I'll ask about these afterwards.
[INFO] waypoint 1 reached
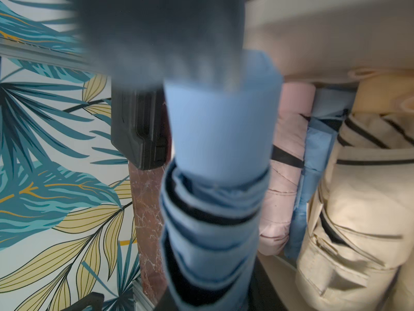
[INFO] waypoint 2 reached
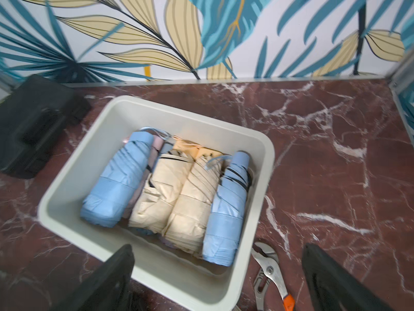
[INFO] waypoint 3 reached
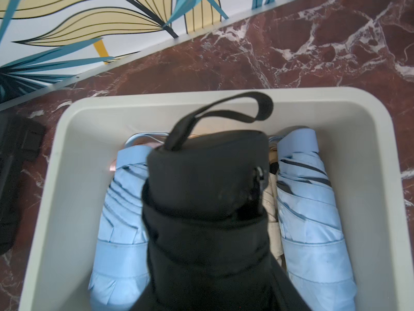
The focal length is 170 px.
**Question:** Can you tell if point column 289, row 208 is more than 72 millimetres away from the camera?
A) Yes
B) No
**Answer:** A)

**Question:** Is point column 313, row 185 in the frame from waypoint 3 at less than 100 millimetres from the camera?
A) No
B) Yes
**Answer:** A)

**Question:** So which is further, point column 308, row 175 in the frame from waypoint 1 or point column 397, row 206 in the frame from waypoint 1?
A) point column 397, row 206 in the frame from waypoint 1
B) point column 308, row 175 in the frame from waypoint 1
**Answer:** B)

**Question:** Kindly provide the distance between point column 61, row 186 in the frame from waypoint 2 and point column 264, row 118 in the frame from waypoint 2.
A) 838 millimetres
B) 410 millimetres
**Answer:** B)

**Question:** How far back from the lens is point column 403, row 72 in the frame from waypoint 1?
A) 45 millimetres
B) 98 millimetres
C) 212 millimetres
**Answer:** B)

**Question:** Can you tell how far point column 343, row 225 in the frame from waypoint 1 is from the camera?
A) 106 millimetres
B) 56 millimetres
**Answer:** A)

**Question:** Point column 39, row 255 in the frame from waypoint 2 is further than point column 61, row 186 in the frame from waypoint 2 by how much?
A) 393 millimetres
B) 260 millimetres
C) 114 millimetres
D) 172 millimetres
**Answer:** C)

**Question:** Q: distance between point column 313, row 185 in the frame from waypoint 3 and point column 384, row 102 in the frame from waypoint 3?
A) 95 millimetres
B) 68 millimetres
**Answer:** A)

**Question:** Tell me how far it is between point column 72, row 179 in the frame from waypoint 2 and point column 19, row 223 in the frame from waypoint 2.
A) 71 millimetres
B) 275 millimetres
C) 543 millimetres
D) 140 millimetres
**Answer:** B)

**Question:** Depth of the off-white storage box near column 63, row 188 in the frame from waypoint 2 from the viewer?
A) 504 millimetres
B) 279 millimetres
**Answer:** B)

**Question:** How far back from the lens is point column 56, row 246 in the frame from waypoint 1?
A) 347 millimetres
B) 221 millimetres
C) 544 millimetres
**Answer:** C)

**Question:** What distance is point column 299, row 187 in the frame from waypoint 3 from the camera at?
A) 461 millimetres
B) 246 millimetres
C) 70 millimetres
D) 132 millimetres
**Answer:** D)

